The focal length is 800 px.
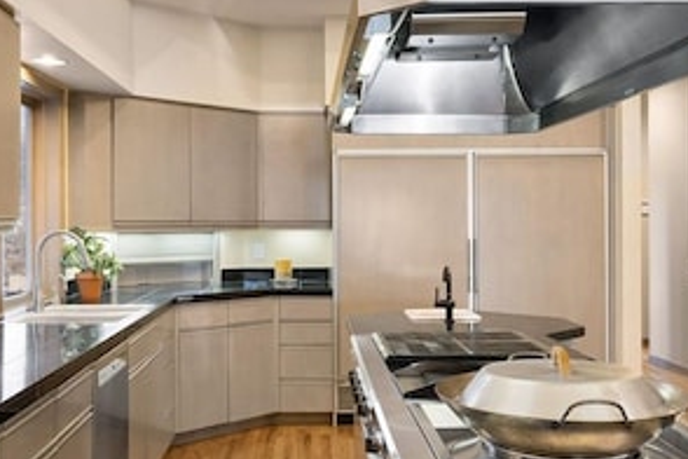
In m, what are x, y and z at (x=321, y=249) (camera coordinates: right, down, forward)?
(-0.17, 0.14, 5.86)

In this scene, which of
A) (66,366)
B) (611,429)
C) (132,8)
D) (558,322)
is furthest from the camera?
(132,8)

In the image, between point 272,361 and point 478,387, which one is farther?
point 272,361

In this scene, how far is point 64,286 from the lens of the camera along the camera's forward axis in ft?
14.7

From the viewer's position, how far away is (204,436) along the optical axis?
194 inches

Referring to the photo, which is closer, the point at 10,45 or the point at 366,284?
the point at 10,45

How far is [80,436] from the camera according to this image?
2.58 meters

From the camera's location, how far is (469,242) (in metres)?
5.07

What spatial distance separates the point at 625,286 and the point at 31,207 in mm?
3638

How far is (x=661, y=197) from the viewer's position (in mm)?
7444

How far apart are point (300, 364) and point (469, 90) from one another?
2.93 m

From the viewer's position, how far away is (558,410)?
126 cm

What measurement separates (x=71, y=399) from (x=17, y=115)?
1053mm

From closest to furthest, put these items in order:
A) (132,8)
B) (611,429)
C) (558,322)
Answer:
(611,429)
(558,322)
(132,8)

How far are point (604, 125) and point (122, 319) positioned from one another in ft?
10.6

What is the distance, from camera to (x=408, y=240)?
5.07 meters

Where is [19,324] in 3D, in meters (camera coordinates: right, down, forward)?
(-1.37, 0.40, 3.32)

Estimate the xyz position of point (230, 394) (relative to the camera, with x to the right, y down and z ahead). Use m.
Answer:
(-0.72, 1.04, 5.03)

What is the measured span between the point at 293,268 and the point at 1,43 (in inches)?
134

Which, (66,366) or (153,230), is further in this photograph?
(153,230)

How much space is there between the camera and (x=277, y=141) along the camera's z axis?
18.4ft

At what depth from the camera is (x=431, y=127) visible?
285cm

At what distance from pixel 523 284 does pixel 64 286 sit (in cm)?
276
